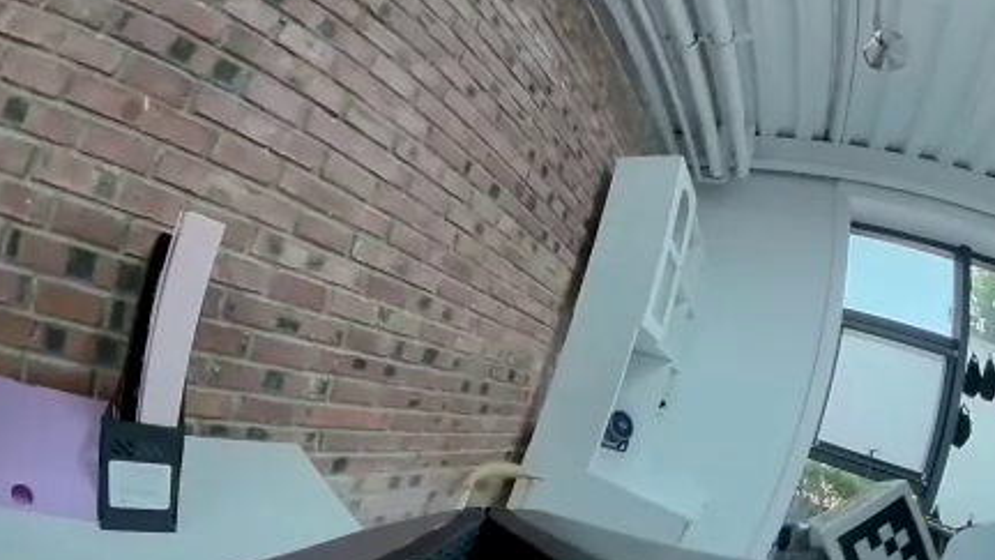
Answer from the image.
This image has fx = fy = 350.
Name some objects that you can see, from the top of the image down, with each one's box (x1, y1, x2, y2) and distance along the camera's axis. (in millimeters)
1. white shelf cabinet: [518, 157, 702, 542], 1099 mm
2. pink folder: [136, 212, 226, 426], 263 mm

